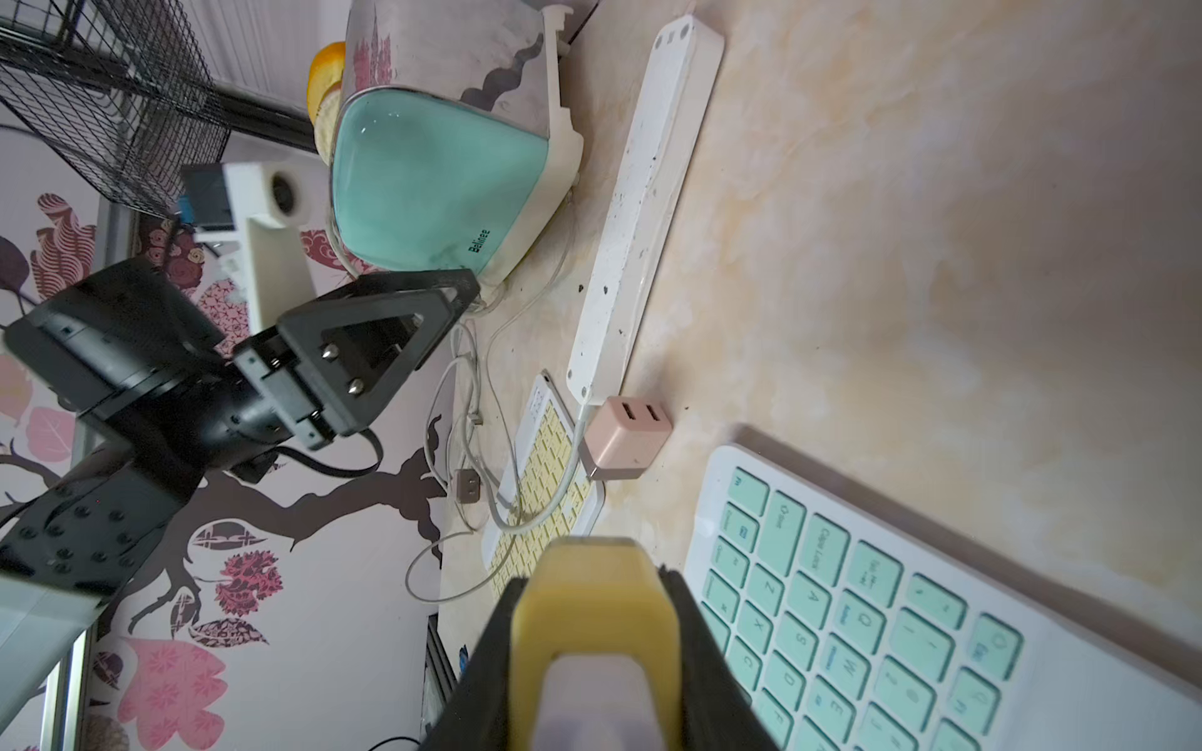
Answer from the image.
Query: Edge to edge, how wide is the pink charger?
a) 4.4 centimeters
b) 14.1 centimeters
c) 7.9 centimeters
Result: a)
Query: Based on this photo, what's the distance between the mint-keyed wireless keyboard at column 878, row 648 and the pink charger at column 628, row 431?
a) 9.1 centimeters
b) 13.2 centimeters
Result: b)
